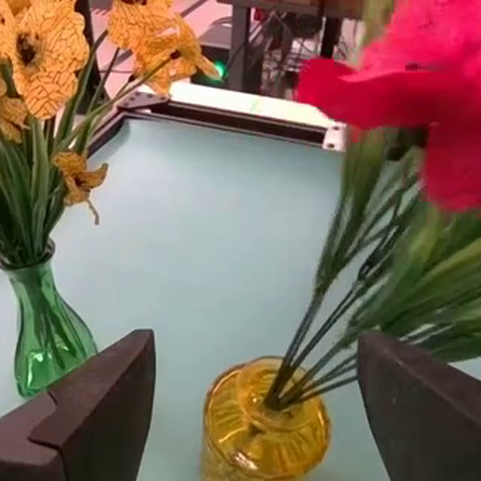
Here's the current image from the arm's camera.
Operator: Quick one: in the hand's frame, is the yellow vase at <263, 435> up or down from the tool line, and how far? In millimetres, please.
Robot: down: 106
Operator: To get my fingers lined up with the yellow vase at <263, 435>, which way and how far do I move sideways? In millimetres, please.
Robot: right: 12
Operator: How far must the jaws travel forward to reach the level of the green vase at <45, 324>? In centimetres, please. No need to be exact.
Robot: 20
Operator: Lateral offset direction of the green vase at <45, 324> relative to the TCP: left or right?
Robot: left
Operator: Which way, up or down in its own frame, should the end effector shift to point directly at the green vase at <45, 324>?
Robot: down
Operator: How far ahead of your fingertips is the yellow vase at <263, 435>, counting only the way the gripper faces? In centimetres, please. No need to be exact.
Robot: 10
